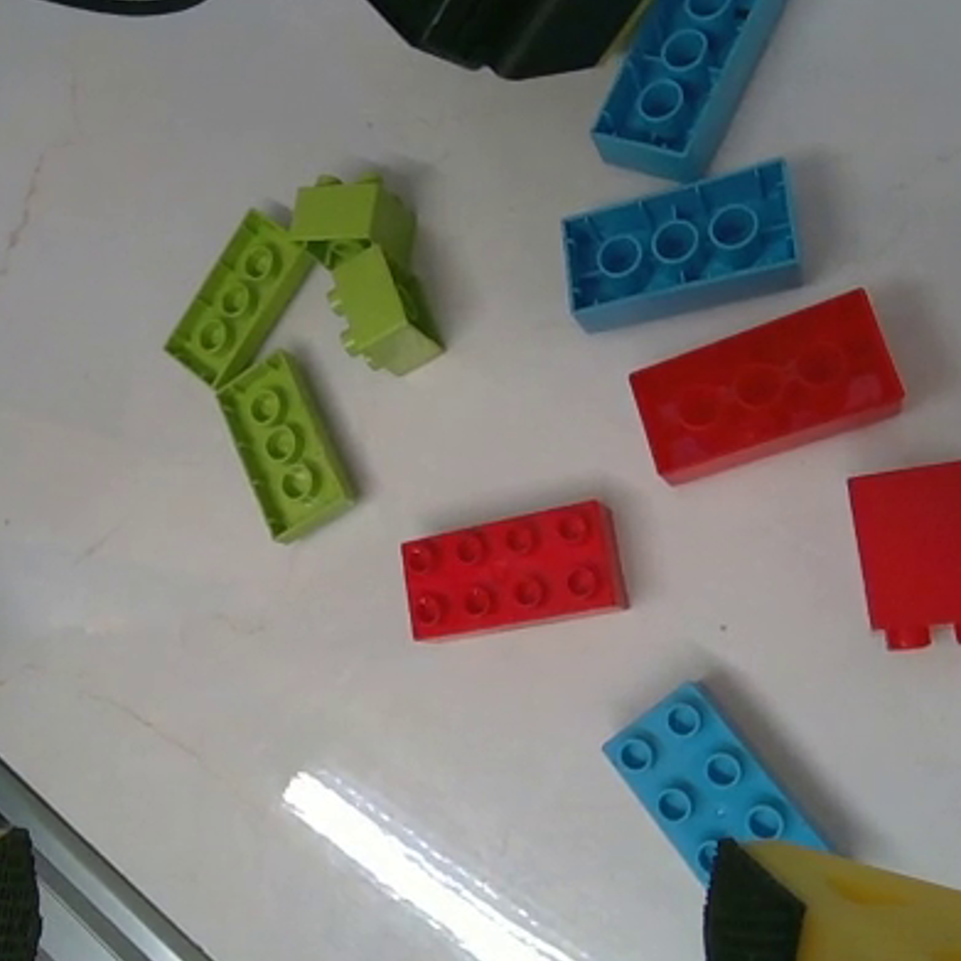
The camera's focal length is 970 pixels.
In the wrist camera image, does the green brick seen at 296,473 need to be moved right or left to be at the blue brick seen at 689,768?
right
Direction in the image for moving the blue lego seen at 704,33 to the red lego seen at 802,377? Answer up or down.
down
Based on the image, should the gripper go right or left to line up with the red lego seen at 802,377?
right
